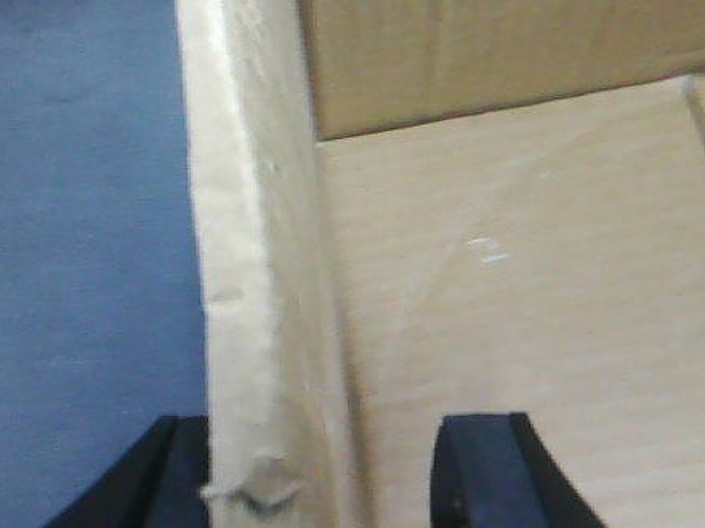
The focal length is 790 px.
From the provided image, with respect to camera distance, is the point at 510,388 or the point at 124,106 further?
the point at 124,106

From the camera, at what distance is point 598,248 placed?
0.973 feet

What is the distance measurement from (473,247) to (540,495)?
0.21 meters

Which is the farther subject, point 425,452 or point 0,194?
point 0,194

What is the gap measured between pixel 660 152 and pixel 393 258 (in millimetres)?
112

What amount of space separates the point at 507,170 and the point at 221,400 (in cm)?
24.3

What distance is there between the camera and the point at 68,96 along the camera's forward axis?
0.62m

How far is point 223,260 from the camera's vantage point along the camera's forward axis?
9.2 centimetres

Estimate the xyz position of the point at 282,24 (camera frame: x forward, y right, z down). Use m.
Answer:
(0.167, -0.015, -0.051)

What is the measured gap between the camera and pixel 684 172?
0.31m

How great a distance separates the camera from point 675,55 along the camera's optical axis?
307 millimetres

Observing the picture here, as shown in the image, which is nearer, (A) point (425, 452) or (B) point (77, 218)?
(A) point (425, 452)

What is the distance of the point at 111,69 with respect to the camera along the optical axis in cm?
63.0

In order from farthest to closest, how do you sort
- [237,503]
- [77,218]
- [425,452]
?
1. [77,218]
2. [425,452]
3. [237,503]

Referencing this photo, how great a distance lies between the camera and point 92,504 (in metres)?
0.08

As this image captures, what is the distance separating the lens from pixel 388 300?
0.956 feet

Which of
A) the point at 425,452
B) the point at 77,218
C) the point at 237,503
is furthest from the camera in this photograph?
the point at 77,218

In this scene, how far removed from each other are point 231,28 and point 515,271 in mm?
204

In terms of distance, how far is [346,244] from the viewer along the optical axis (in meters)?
0.30

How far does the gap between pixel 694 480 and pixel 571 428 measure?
0.04m

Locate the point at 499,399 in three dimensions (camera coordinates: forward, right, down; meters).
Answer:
(0.270, 0.049, 0.045)

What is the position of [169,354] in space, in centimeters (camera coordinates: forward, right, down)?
(46.0, -10.6, 5.2)

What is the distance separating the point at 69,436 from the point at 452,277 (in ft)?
0.97
